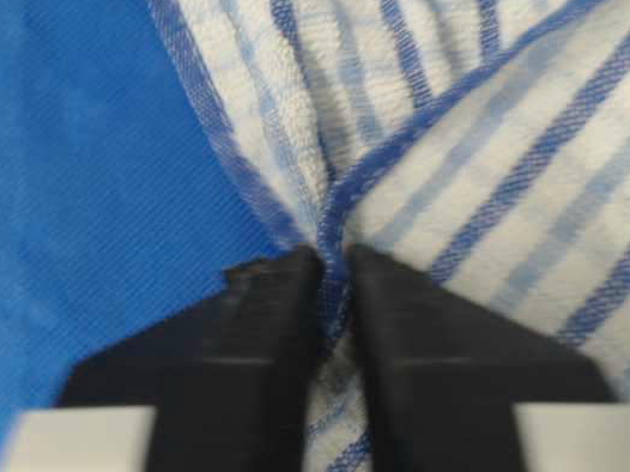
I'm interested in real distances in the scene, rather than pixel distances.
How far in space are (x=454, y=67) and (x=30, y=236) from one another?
0.321 ft

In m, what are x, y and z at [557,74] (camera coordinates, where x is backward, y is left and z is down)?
(-0.160, -0.050, -0.033)

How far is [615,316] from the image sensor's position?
0.154m

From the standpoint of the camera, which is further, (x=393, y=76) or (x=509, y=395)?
(x=393, y=76)

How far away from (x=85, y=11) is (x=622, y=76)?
0.114m

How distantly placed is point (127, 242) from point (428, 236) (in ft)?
0.211

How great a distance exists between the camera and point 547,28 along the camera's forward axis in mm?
162

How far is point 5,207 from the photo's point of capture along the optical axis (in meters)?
0.169

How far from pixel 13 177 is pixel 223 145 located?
4.6cm

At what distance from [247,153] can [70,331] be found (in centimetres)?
7.1

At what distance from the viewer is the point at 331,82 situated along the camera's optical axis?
16.4 cm

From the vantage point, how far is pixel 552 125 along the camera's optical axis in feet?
0.517

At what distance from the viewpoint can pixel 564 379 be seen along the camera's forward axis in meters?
0.088

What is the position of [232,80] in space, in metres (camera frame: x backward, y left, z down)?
(-0.165, 0.017, -0.033)

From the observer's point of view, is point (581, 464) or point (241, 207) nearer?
point (581, 464)

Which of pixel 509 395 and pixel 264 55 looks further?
pixel 264 55

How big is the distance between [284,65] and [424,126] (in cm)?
3.1

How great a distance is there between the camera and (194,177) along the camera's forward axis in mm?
168

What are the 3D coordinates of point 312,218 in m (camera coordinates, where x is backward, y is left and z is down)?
(-0.158, 0.001, -0.004)

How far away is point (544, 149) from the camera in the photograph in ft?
0.515

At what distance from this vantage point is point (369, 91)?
0.164 metres
